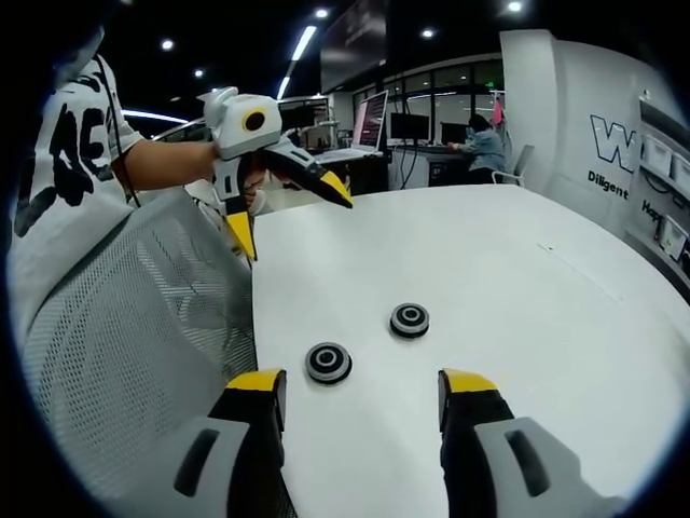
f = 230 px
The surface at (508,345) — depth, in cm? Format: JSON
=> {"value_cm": 20.6}
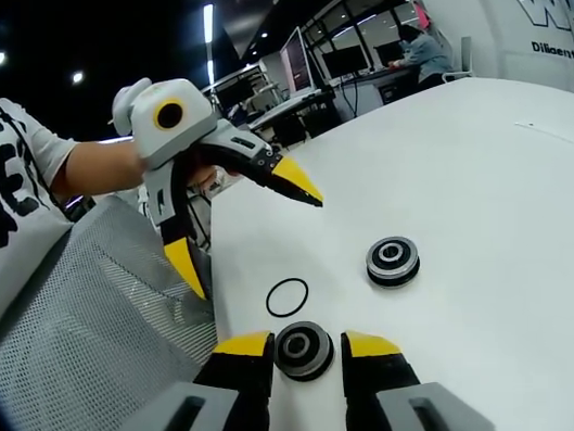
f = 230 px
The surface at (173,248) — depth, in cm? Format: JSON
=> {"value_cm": 15.6}
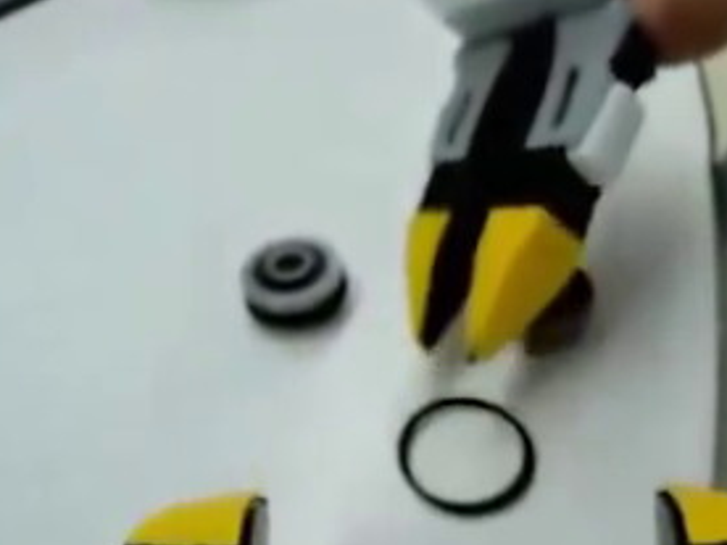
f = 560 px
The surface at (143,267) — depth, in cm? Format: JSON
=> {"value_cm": 26.2}
